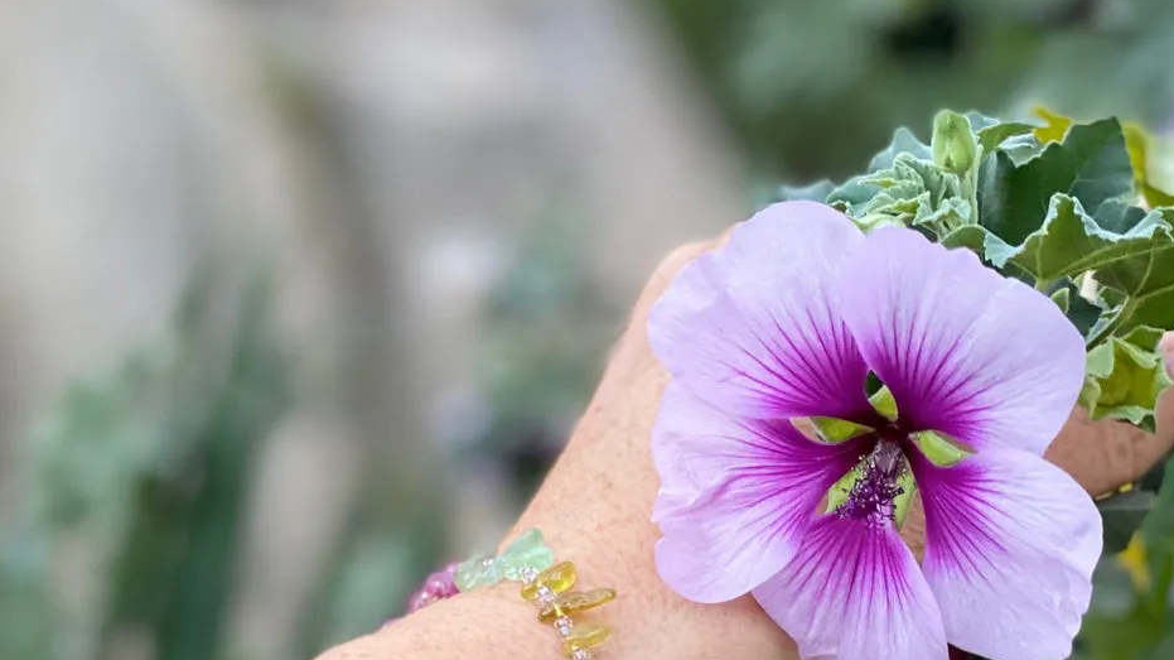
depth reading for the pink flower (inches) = 13.5
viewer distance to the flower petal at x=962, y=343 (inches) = 12.6
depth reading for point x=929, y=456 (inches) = 13.0
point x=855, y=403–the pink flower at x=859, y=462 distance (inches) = 0.4
